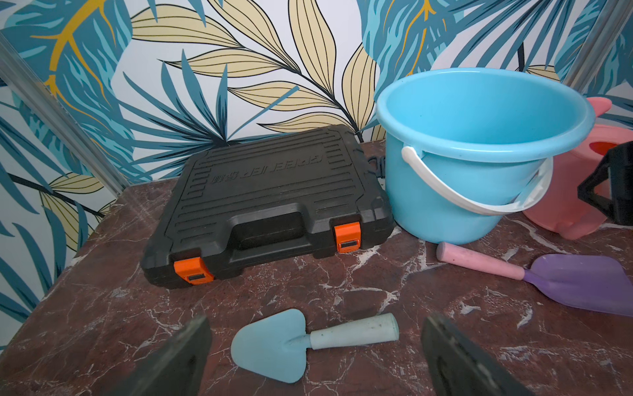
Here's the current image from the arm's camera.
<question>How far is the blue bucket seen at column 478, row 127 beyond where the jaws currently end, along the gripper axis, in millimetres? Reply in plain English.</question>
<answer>The along-axis distance from the fingertips to the blue bucket seen at column 478, row 127 works out to 303 millimetres.</answer>
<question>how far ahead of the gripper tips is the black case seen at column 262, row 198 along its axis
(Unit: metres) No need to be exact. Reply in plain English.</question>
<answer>The approach-axis offset between the TCP and the black case seen at column 262, row 198 is 0.25 metres.</answer>
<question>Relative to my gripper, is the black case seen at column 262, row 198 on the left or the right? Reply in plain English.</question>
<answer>Measured against the claw, the black case seen at column 262, row 198 lies left.</answer>
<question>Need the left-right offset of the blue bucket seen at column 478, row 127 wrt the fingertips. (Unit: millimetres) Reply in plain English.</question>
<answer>The arm's lateral step to align the jaws with the blue bucket seen at column 478, row 127 is 262 millimetres to the right.</answer>
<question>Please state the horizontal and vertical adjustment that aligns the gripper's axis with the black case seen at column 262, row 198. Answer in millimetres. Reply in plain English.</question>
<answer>The in-plane displacement from the gripper axis to the black case seen at column 262, row 198 amounts to 85 millimetres to the left and 75 millimetres down.</answer>
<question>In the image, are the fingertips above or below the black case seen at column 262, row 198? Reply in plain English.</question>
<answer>The fingertips appear below the black case seen at column 262, row 198 in the image.</answer>
